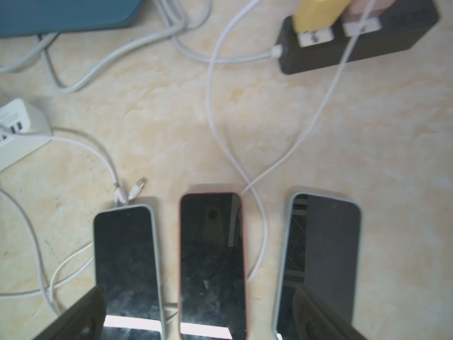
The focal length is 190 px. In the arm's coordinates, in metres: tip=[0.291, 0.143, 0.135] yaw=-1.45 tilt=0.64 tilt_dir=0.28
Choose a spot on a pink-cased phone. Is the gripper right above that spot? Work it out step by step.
Pink-cased phone: at (211, 259)
Where the gripper would land: (214, 246)
Offset right in the image: about -0.003 m
Offset up in the image: about -0.013 m
Image right, in the arm's axes = (cos(yaw), sin(yaw)) = (cos(-1.45), sin(-1.45)) = (0.121, -0.993)
Image up, in the arm's axes = (-sin(yaw), cos(yaw)) = (0.993, 0.121)
Move = offset right * image right + offset up * image up = -0.003 * (0.121, -0.993) + (-0.013) * (0.993, 0.121) = (-0.013, 0.001) m
Target = tip + move = (0.291, 0.143) + (-0.013, 0.001) = (0.278, 0.144) m
Length of the move = sqrt((-0.013)^2 + 0.001^2) = 0.013 m
Lined up (within 0.02 m)? 0.013 < 0.02, so yes
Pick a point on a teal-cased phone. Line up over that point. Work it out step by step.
Teal-cased phone: at (126, 259)
Where the gripper would land: (214, 246)
Offset right in the image: about -0.100 m
Offset up in the image: about -0.016 m
Image right, in the arm's axes = (cos(yaw), sin(yaw)) = (cos(-1.45), sin(-1.45)) = (0.121, -0.993)
Image up, in the arm's axes = (-sin(yaw), cos(yaw)) = (0.993, 0.121)
Move = offset right * image right + offset up * image up = -0.100 * (0.121, -0.993) + (-0.016) * (0.993, 0.121) = (-0.028, 0.097) m
Target = tip + move = (0.291, 0.143) + (-0.028, 0.097) = (0.263, 0.240) m
Length of the move = sqrt((-0.028)^2 + 0.097^2) = 0.101 m
Lined up before moving (within 0.02 m)? 0.101 >= 0.02, so no
